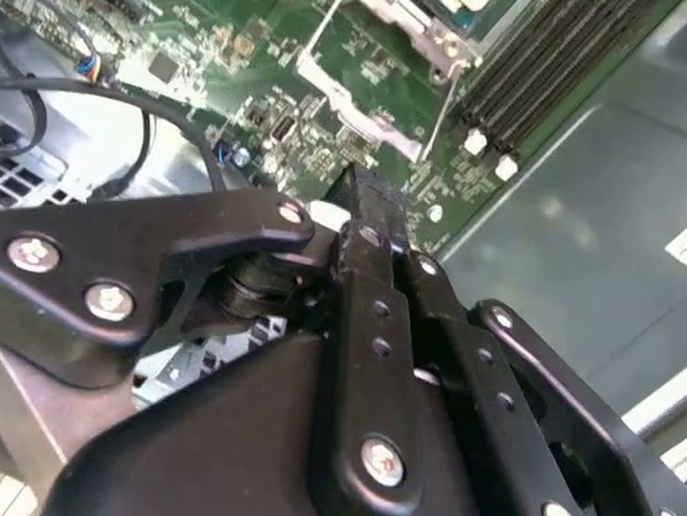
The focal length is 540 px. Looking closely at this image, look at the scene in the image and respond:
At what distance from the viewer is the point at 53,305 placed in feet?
0.213

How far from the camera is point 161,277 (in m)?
0.079

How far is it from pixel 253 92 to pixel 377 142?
64mm

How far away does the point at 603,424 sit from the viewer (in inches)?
4.09

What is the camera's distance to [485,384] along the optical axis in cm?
9.1

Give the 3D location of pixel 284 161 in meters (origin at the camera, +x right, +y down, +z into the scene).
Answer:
(-0.029, -0.048, 0.261)

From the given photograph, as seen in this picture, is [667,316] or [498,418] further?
[667,316]

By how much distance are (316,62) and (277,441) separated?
0.204m

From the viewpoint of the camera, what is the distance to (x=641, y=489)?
9.1cm

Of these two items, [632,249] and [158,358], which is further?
[158,358]

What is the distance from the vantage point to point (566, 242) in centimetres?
21.5

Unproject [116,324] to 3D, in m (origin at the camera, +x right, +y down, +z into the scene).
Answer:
(-0.029, 0.009, 0.068)

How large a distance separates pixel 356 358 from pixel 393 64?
0.193 m

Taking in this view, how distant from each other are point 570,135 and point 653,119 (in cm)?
4.4

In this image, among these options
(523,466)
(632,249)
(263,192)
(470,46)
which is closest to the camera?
(523,466)

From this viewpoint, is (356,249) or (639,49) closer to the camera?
(356,249)

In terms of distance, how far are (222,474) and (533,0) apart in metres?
0.238

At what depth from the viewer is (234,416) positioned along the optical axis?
6.9cm

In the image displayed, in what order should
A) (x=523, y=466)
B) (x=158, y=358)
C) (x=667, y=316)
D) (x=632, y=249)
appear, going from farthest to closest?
(x=158, y=358) > (x=632, y=249) > (x=667, y=316) > (x=523, y=466)

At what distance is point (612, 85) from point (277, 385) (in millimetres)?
236

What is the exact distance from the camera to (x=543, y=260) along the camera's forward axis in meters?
0.221

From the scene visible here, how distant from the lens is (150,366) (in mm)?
213

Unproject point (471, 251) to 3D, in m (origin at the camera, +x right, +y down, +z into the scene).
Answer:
(0.063, -0.003, 0.268)
